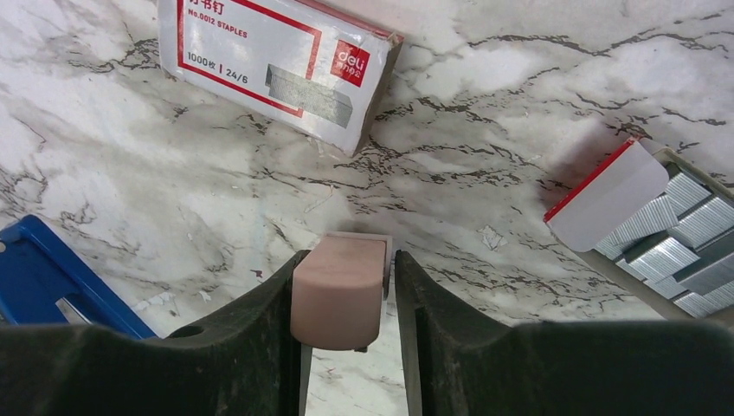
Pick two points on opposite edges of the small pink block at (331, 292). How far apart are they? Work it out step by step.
Real size ≈ 2.4 cm
Opposite edges: (292, 289), (381, 297)
Apparent size = √((381 - 292)² + (297 - 289)²) = 89 px
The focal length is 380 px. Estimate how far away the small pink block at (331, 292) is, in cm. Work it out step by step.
Depth = focal length × real size / apparent size = 380 × 2.4 / 89 = 10.2 cm
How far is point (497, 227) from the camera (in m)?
0.14
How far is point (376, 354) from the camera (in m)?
0.20
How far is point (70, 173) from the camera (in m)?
0.18
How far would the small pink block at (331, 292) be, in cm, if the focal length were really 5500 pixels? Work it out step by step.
Depth = focal length × real size / apparent size = 5500 × 2.4 / 89 = 148.3 cm
